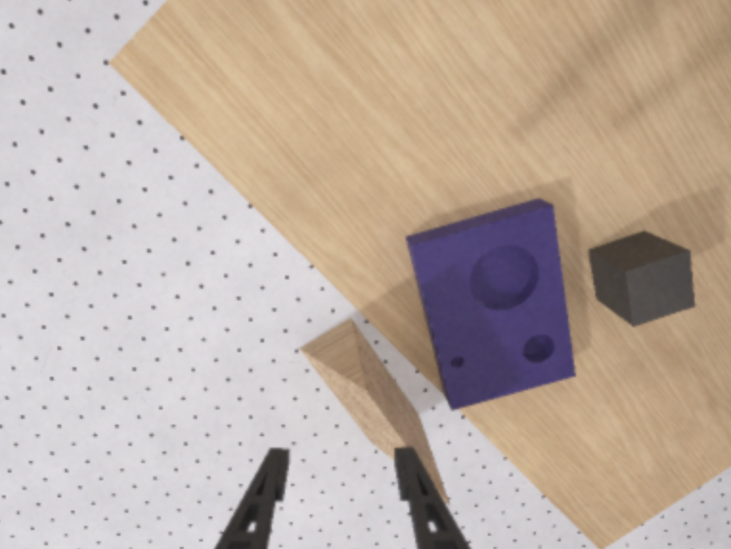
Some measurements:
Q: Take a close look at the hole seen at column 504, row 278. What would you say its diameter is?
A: 0.038 m
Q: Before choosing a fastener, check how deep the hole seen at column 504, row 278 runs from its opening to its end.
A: 0.009 m
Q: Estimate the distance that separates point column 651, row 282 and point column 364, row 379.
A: 0.155 m
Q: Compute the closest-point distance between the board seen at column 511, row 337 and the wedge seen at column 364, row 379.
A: 0.020 m
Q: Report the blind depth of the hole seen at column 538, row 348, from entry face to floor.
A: 0.009 m
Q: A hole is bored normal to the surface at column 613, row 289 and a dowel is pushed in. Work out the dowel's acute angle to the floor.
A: 0°
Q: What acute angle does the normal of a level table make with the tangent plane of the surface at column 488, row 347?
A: 90°
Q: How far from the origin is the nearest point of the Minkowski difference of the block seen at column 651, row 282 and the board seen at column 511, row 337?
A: 0.023 m
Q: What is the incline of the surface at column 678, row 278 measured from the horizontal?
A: 0°
